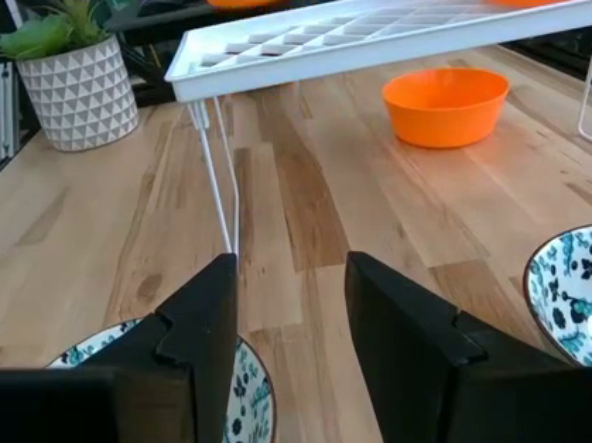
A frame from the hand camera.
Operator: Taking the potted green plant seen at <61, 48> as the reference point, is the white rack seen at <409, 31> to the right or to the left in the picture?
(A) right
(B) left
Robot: (A) right
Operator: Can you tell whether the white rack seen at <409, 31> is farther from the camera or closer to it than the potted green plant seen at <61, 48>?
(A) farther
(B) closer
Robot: (B) closer
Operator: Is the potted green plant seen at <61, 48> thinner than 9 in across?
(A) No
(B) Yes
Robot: (B) Yes
